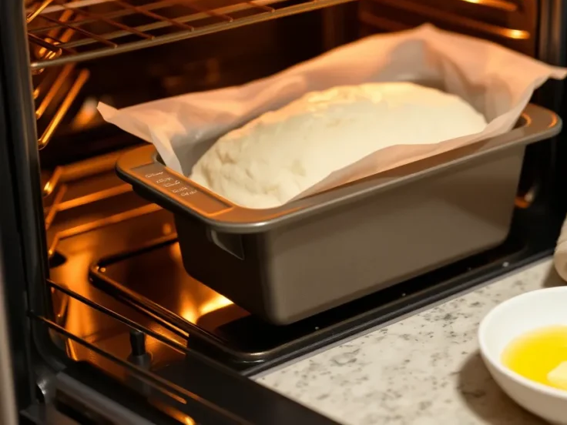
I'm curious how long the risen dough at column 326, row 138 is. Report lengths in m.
0.178 meters
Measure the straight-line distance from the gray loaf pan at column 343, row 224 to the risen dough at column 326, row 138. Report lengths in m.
0.072 meters
